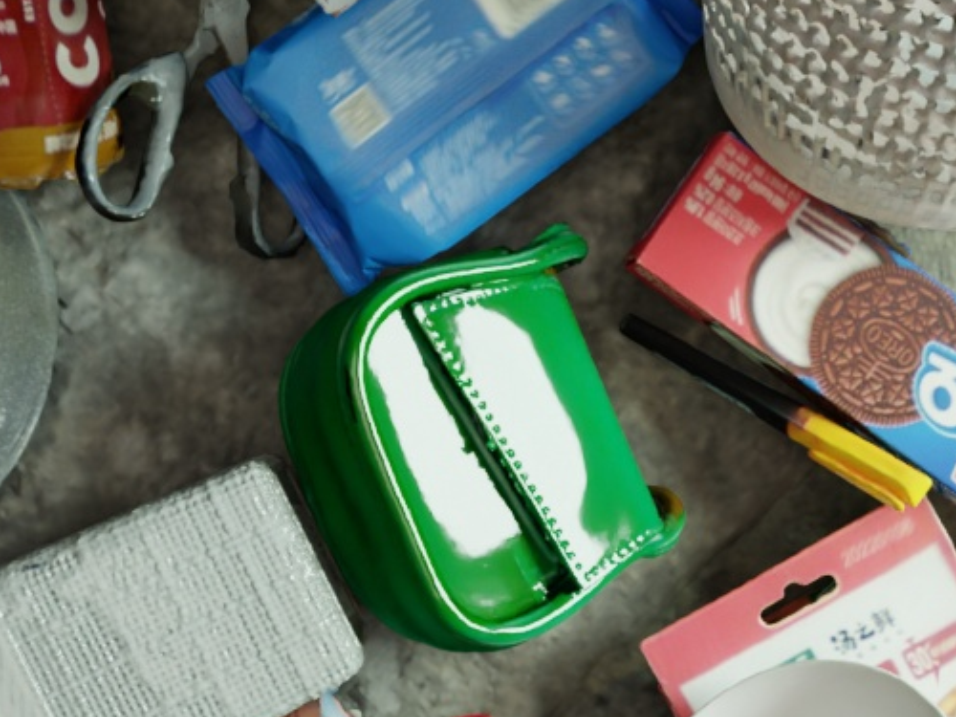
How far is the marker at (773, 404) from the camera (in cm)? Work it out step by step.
Edges: (623, 319), (924, 500)
Real span parallel to the image plane: about 12.2 cm
Span in pixels = sqrt((924 - 623)^2 + (500 - 319)^2) = 351 px
Focal length: about 1750 px
Distance from the camera = focal length * real span / span in pixels = 1750 * 12.2 / 351 = 60.8 cm
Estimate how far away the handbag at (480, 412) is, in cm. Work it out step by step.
Edges: (404, 270), (537, 637)
Real span parallel to the image plane: about 13.3 cm
Span in pixels = sqrt((537 - 404)^2 + (637 - 270)^2) = 390 px
Distance from the camera = focal length * real span / span in pixels = 1750 * 13.3 / 390 = 59.7 cm
